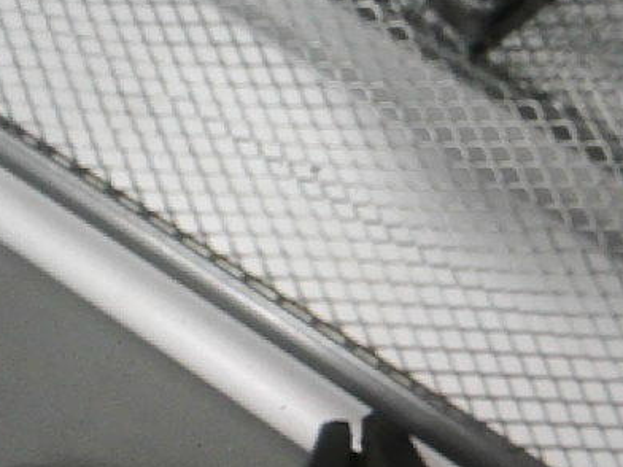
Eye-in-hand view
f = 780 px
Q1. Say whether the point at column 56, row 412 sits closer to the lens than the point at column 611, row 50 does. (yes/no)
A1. No

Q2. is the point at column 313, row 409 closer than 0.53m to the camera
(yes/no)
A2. Yes

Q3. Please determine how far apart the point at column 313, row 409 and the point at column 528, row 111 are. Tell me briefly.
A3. That's roughly 0.104m.

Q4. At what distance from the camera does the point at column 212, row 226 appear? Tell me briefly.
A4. Around 0.224m.

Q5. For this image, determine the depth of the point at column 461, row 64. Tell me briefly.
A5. It's 0.228m away.

